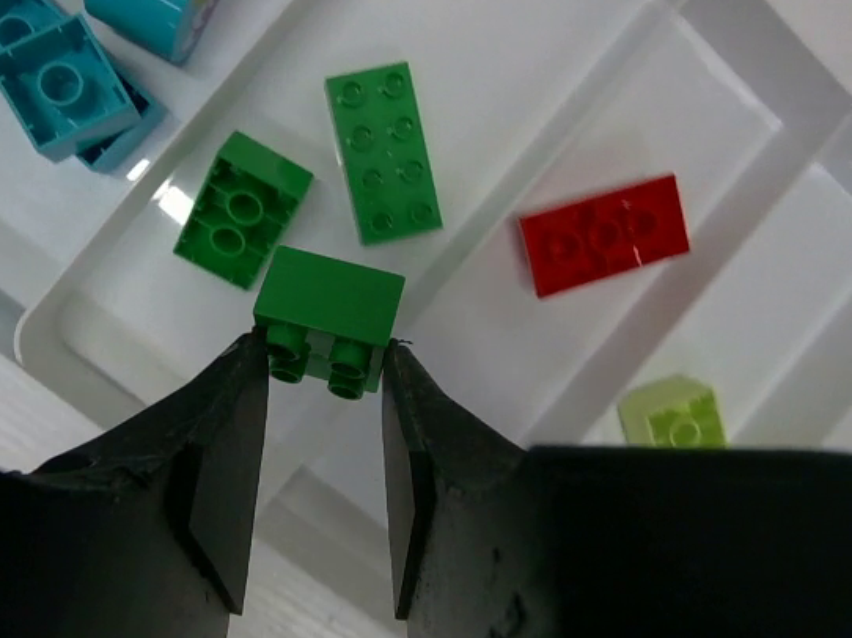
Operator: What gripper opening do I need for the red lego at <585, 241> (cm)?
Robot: Approximately 3 centimeters.
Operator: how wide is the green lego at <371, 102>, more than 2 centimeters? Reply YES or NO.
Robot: YES
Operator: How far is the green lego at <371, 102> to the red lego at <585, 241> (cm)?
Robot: Roughly 10 centimeters.
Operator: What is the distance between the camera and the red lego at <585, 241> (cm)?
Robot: That's 23 centimeters.
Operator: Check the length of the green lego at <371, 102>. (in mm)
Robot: That's around 62 millimeters.
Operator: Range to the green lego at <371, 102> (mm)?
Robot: I'd say 227 millimeters.
